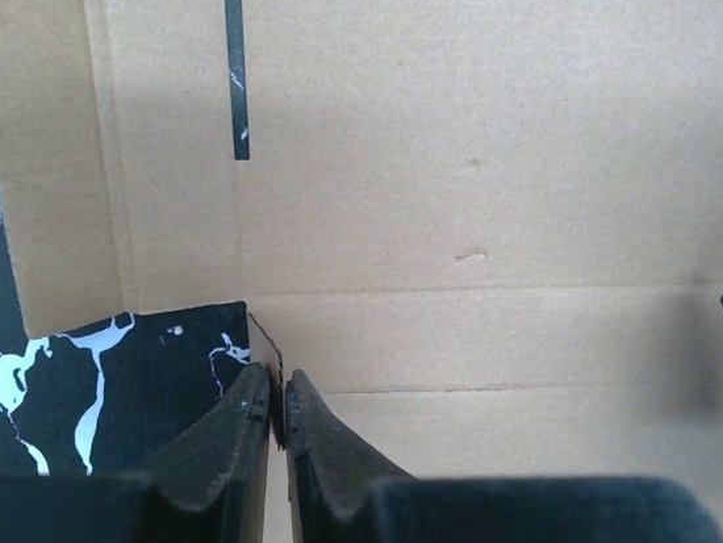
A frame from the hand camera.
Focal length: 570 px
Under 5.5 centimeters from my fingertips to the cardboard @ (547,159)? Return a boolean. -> False
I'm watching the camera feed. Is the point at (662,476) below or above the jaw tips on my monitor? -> Below
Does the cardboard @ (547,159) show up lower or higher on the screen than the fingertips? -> Higher
